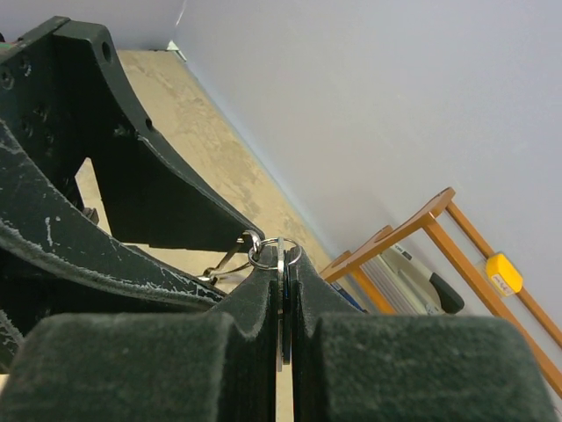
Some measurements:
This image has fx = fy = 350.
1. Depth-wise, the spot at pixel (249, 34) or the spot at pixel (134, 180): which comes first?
spot at pixel (134, 180)
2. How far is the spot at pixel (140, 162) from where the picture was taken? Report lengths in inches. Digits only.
5.7
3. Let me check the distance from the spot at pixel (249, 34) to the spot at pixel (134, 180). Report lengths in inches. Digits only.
25.8
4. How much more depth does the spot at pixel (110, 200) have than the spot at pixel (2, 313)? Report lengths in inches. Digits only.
2.8
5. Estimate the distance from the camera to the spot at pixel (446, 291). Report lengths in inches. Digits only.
20.1
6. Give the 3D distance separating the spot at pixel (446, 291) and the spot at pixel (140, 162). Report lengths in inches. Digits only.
19.3
